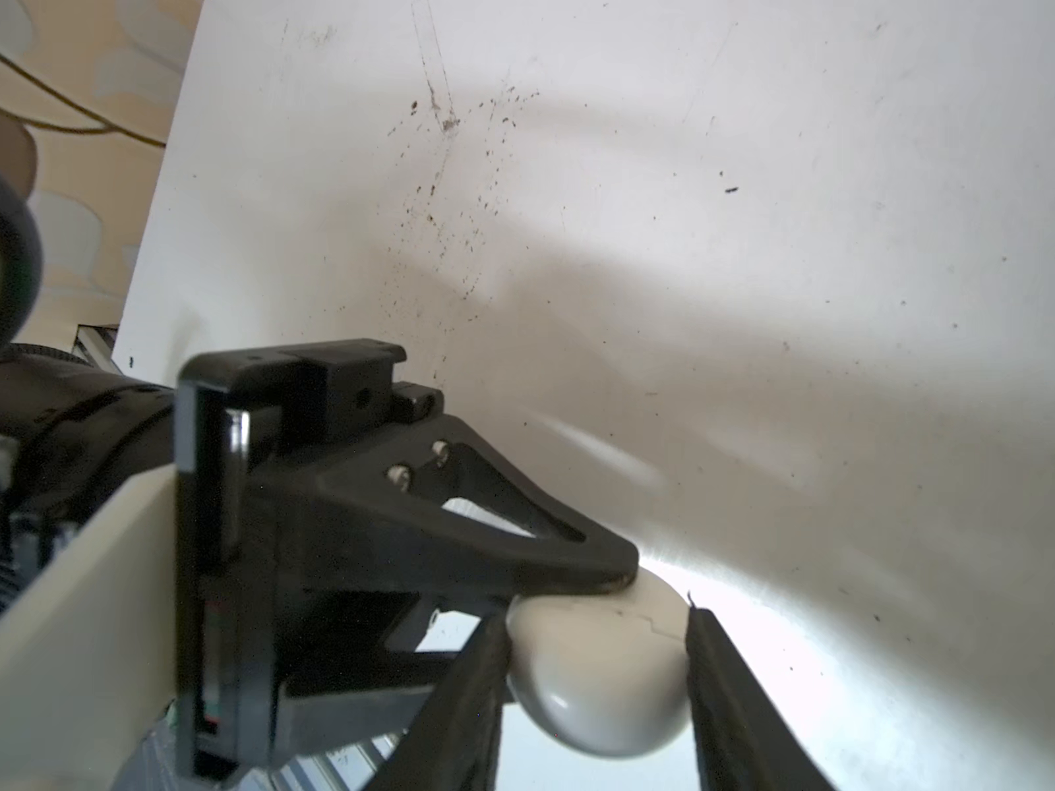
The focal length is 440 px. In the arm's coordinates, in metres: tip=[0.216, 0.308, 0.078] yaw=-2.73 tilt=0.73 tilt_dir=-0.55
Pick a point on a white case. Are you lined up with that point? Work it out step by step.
White case: pixel (598, 706)
Spot straight below the gripper: (592, 639)
Error right in the image ≈ 0.004 m
Error up in the image ≈ -0.008 m
Image right, in the arm's axes = (cos(yaw), sin(yaw)) = (cos(-2.73), sin(-2.73)) = (-0.916, -0.400)
Image up, in the arm's axes = (-sin(yaw), cos(yaw)) = (0.400, -0.916)
Move = error right × image right + error up × image up = 0.004 × (-0.916, -0.400) + (-0.008) × (0.400, -0.916) = (-0.007, 0.006) m
Goal = tip + move = (0.216, 0.308) + (-0.007, 0.006) = (0.209, 0.314) m
Distance to move = √((-0.007)² + 0.006²) = 0.009 m
Lined up (within 0.02 m)? 0.009 < 0.02, so yes
